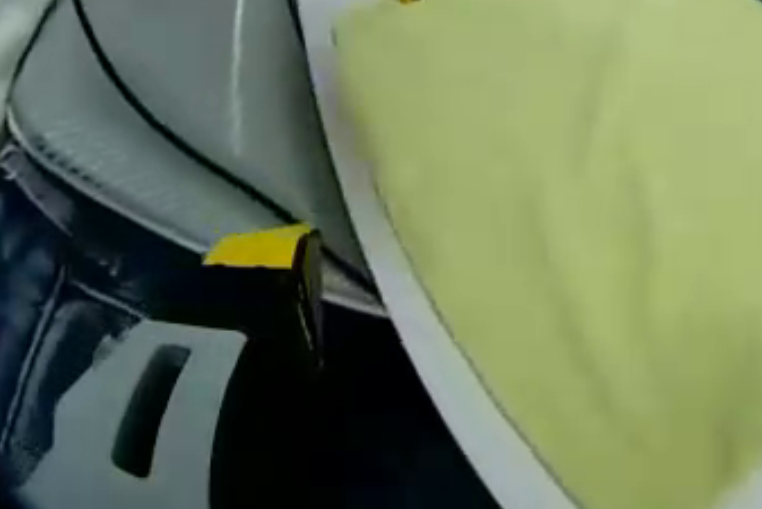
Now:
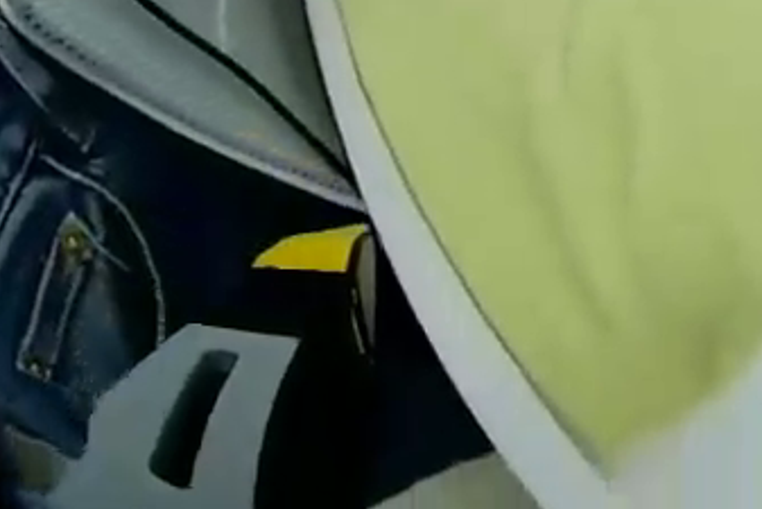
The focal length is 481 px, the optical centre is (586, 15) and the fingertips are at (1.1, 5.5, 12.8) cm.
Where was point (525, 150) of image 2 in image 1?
[542, 258]
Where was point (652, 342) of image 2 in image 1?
[675, 435]
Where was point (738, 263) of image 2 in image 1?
[760, 358]
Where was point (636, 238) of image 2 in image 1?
[654, 337]
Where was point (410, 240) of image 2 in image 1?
[428, 341]
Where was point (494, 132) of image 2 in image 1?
[510, 242]
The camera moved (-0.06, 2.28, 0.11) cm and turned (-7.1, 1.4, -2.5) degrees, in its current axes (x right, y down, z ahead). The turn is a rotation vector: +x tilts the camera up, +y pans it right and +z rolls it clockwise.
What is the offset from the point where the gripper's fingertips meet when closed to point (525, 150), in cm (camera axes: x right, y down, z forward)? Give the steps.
Match in image 1: (542, 258)
Lens distortion: too large to triangulate
Estimated depth ~ 18.3 cm
Right of the camera ~ -2.4 cm
Down from the camera ~ 5.3 cm
From the fingertips = (right, down, depth) - fingertips = (-2.4, 5.3, 18.3) - (1.1, 5.5, 12.8) = (-3.5, -0.2, 5.5) cm
If I closed now, would that point be between the fingertips? no
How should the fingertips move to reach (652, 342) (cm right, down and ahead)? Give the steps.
Match in image 1: (675, 435)
Lens distortion: too large to triangulate
Estimated depth ~ 12.6 cm
Right of the camera ~ 2.1 cm
Down from the camera ~ 10.4 cm
From the fingertips = (right, down, depth) - fingertips = (2.1, 10.4, 12.6) - (1.1, 5.5, 12.8) = (1.0, 4.9, -0.2) cm
If I closed now, would that point be between the fingertips? no
